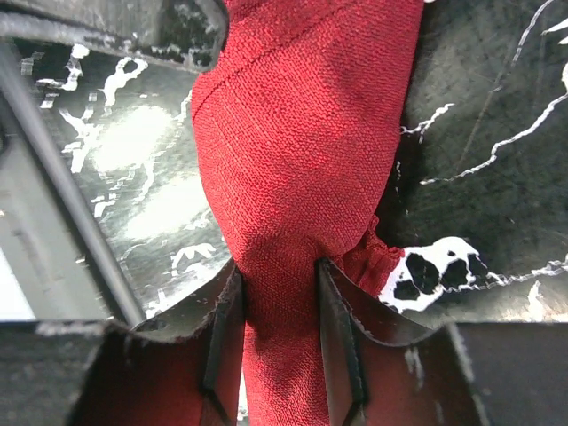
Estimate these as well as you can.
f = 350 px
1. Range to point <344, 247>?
12.3 centimetres, roughly.
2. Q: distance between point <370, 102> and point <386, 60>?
They're about 1.3 centimetres apart.
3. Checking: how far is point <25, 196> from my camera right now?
Around 27.4 centimetres.
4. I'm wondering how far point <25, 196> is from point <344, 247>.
It comes to 27.6 centimetres.
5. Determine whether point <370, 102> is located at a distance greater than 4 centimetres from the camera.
Yes
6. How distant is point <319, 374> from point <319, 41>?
roughly 11.2 centimetres
